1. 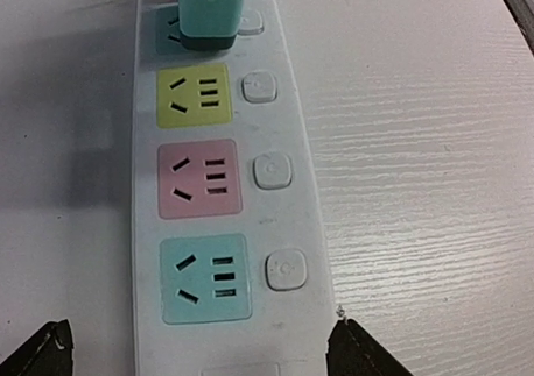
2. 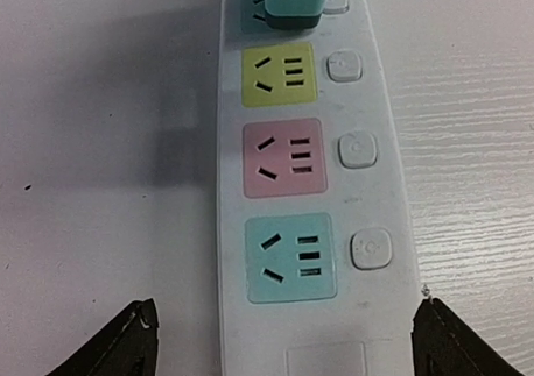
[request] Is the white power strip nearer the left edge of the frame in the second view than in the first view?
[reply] no
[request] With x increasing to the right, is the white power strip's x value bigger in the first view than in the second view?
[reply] no
